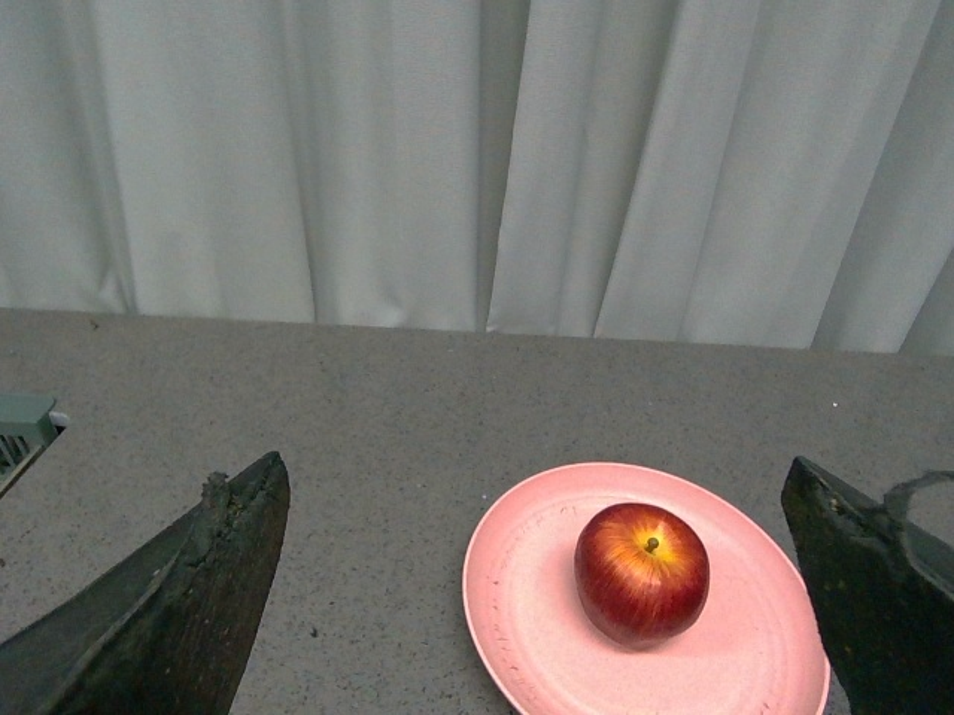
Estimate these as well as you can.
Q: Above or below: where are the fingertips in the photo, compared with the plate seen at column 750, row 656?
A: above
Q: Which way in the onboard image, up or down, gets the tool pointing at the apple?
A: down
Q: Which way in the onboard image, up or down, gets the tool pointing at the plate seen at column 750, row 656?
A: down
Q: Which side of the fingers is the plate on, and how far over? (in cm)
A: right 16.1 cm
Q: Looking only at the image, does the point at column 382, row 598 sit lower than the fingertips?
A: yes
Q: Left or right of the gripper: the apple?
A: right
